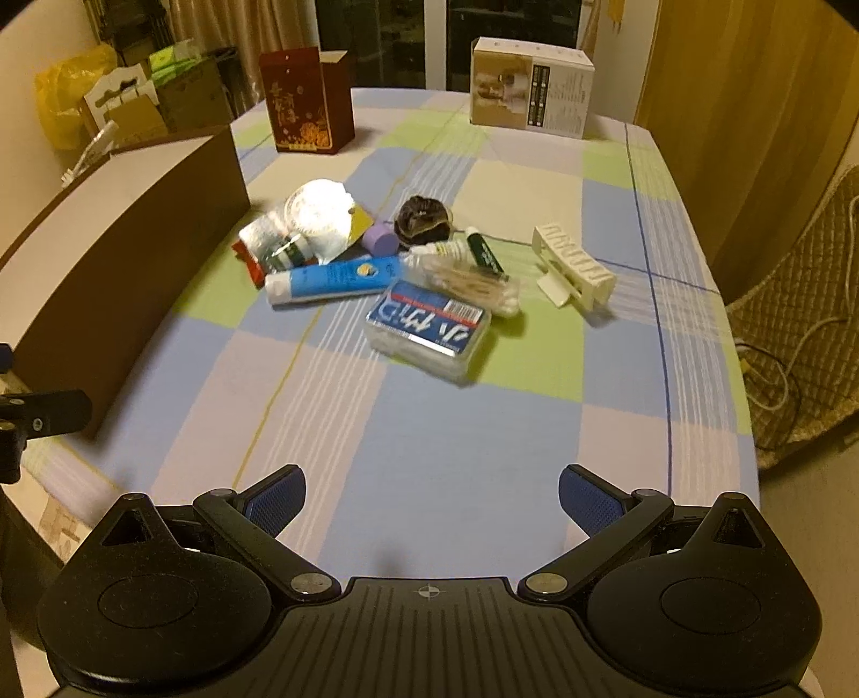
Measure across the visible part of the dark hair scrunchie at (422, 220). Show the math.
Actual size ≈ 5.8 cm
Opposite edges: (393, 226), (449, 213)
Apparent size = √((449 − 393)² + (226 − 213)²) = 57 px
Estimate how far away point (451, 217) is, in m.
0.388
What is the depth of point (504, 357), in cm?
31.2
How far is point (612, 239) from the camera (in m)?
0.396
